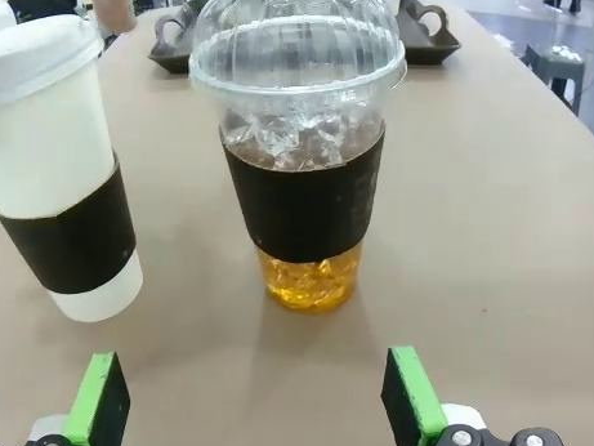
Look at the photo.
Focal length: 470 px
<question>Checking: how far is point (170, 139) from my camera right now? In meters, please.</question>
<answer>About 0.420 m from the camera.</answer>
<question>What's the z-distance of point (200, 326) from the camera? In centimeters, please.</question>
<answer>Roughly 26.1 cm.</answer>
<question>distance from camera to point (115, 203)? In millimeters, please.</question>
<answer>Depth: 235 mm.</answer>
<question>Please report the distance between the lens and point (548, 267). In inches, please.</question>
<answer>Looks like 11.1 in.</answer>
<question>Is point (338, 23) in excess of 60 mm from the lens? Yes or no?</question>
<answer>yes</answer>
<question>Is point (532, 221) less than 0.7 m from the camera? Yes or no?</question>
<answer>yes</answer>
